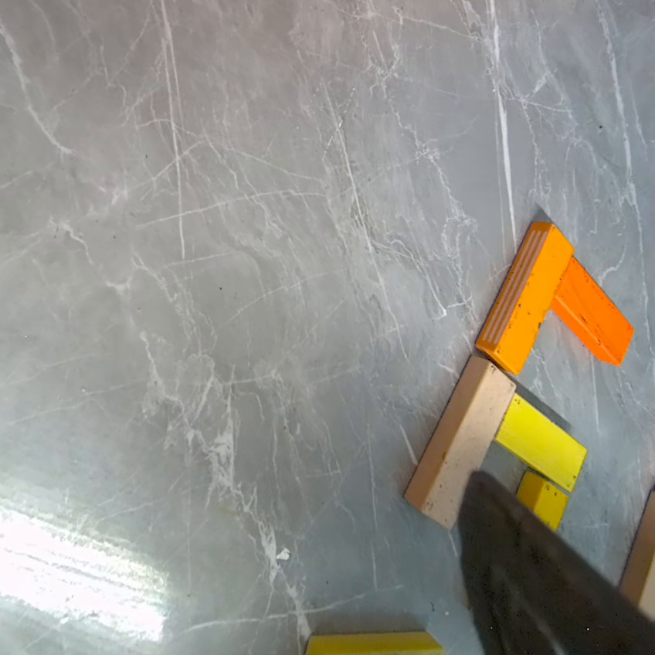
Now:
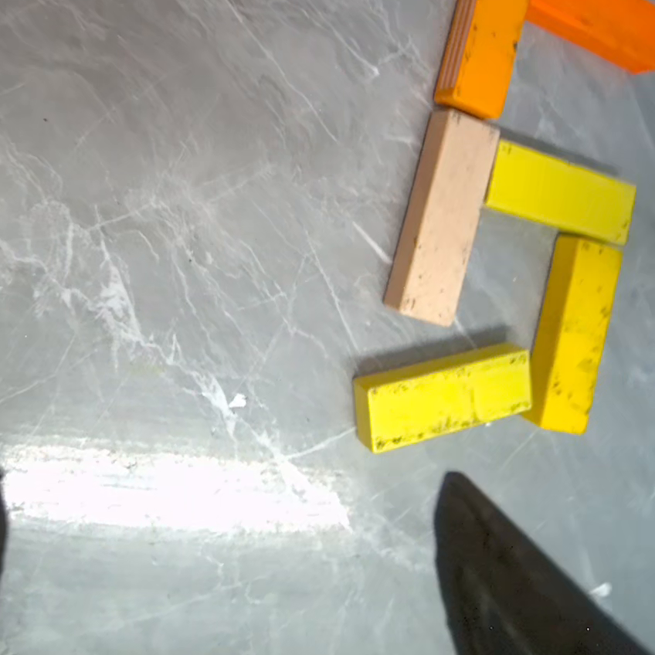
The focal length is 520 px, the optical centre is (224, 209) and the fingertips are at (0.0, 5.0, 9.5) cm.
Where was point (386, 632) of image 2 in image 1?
out of view
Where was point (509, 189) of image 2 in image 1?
[509, 430]
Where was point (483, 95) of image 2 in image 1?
[512, 356]
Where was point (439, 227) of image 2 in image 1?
[462, 449]
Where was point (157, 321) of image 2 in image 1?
[247, 473]
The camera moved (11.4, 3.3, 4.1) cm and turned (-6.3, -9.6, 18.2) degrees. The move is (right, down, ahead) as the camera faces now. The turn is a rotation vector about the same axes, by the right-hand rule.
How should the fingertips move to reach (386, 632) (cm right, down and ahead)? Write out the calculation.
In image 1: out of view, so can't triangulate
Estimated depth ≈ 25.1 cm
Right of the camera ≈ 7.9 cm
Down from the camera ≈ 19.2 cm
Offset = (right, down, depth) - fingertips = (7.9, 19.2, 25.1) - (0.0, 5.0, 9.5) = (7.9, 14.2, 15.6) cm
Between the fingers? no
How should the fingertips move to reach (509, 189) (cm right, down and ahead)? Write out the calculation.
In image 1: (509, 430)
Lens distortion: small
Corrected for the turn = (509, 430) rotated by (6.3, 9.6, -18.2) degrees = (676, 267)
Parallax in x = 676 - 509 = 167 px
Pixels from centre = 676 - 224 = 452 px
Depth = (focal length × move right - pixels from centre × move ahead) / parallax = (520 × 11.4 - 452 × 4.1) / 167 = (5928 - 1853.2) / 167 = 4074.8 / 167 = 24.4 cm
Right of the camera = (x - centre x) × depth / focal length = (509 - 224) × 24.4 / 520 = 13.4 cm
Down from the camera = (y - centre y) × depth / focal length = (189 - 209) × 24.4 / 520 = -0.9 cm
Offset = (right, down, depth) - fingertips = (13.4, -0.9, 24.4) - (0.0, 5.0, 9.5) = (13.4, -5.9, 14.9) cm
Between the fingers? no
